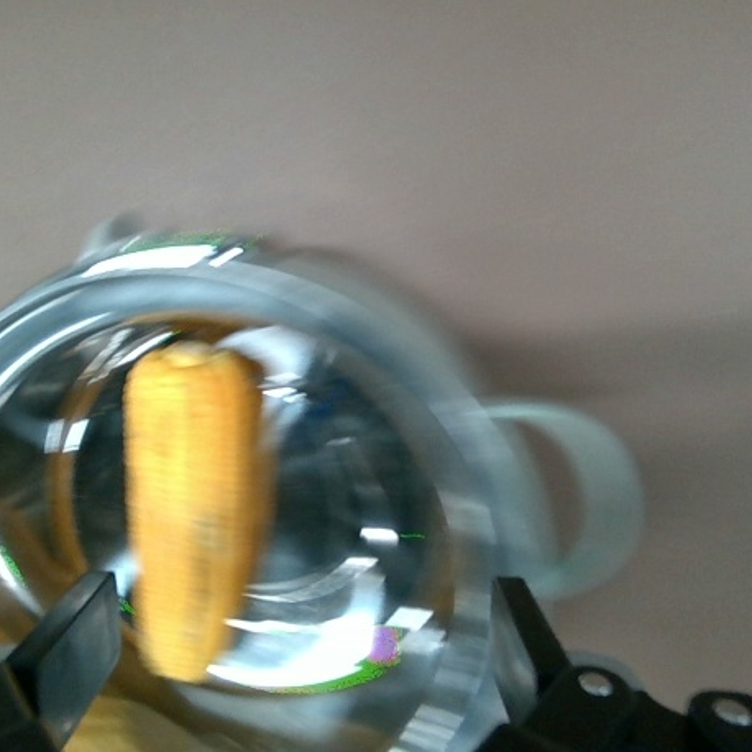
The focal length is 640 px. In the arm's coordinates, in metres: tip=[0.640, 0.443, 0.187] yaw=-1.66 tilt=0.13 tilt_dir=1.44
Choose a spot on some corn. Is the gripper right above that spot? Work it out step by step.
Corn: at (196, 473)
Going straight down, the gripper lands at: (356, 474)
Gap right in the image ≈ -0.056 m
Gap up in the image ≈ 0.009 m
Image right, in the arm's axes = (cos(yaw), sin(yaw)) = (cos(-1.66), sin(-1.66)) = (-0.089, -0.996)
Image up, in the arm's axes = (-sin(yaw), cos(yaw)) = (0.996, -0.089)
Move = gap right × image right + gap up × image up = -0.056 × (-0.089, -0.996) + 0.009 × (0.996, -0.089) = (0.014, 0.055) m
Goal = tip + move = (0.640, 0.443) + (0.014, 0.055) = (0.654, 0.498) m
Length of the move = √(0.014² + 0.055²) = 0.057 m
Lined up (within 0.02 m)? 0.057 ≥ 0.02, so no
